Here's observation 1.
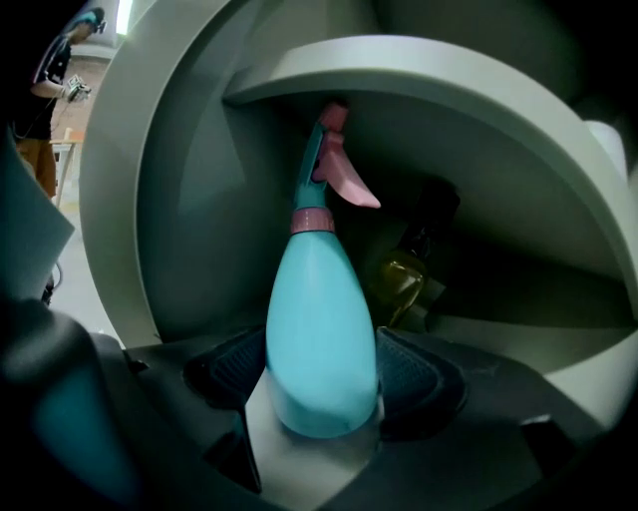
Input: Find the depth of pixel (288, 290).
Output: In camera coordinates, pixel (288, 290) has a depth of 0.078 meters.
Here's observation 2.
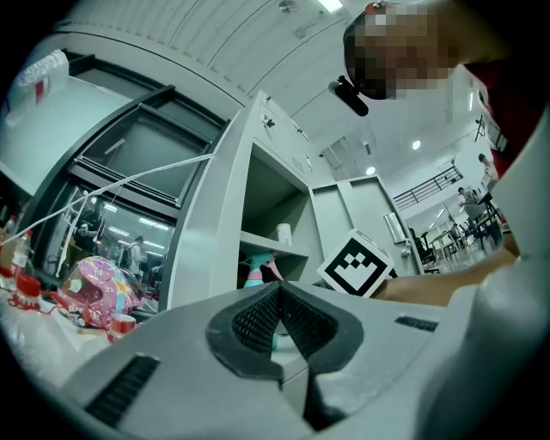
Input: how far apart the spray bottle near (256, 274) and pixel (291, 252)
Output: As the crow flies, the spray bottle near (256, 274) to pixel (291, 252) is 0.111 meters.
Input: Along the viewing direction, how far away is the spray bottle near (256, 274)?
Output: The camera's distance to the spray bottle near (256, 274) comes out to 0.259 meters.
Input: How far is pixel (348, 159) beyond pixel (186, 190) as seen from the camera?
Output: Along the optical axis, pixel (348, 159) is offset behind pixel (186, 190) by 3.955 meters.
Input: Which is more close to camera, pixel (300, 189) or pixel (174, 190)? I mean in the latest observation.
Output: Looking at pixel (300, 189) and pixel (174, 190), what sits nearer the lens is pixel (300, 189).
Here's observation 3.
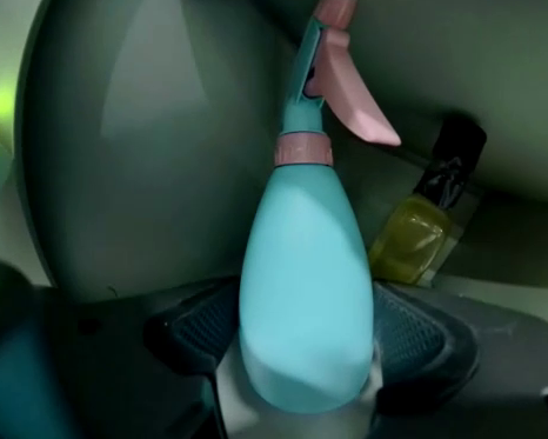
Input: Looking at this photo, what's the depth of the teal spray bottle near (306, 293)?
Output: Seen from the camera, the teal spray bottle near (306, 293) lies at a depth of 0.071 meters.
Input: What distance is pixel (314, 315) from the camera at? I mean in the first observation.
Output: From the lens, pixel (314, 315) is about 0.070 meters away.
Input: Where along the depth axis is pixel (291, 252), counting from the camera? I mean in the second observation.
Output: The distance from the camera to pixel (291, 252) is 0.328 meters.
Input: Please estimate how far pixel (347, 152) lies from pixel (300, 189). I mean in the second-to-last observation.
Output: Measured point to point, pixel (347, 152) and pixel (300, 189) are 5.523 meters apart.
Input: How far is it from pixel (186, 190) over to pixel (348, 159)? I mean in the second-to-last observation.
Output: The Euclidean distance from pixel (186, 190) to pixel (348, 159) measures 5.853 meters.
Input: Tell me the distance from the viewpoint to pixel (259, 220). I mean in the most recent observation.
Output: Looking through the camera, pixel (259, 220) is about 0.088 meters away.
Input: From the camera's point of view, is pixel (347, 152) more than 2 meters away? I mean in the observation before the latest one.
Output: yes
